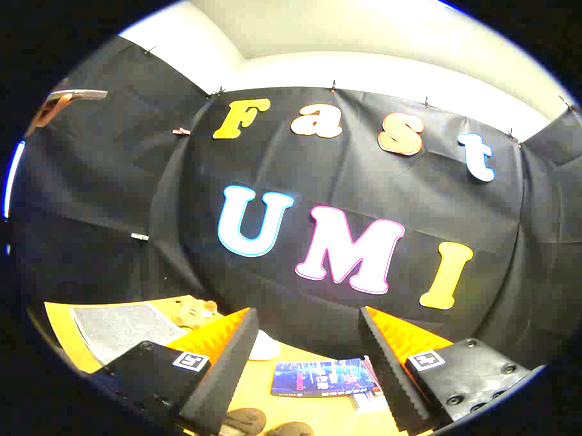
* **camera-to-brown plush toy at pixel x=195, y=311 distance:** 26.4 inches
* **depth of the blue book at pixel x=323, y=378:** 15.4 inches
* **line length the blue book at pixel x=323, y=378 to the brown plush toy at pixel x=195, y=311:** 21.1 inches
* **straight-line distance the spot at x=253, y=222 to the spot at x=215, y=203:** 9.9 inches
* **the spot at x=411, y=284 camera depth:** 25.6 inches
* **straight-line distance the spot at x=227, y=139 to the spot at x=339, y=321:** 45.8 inches
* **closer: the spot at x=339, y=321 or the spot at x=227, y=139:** The spot at x=339, y=321
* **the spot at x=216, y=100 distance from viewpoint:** 47.6 inches
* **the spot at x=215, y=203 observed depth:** 39.0 inches
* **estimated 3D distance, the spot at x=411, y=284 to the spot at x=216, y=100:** 66.6 inches
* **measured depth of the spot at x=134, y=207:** 38.1 inches
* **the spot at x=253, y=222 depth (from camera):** 35.2 inches
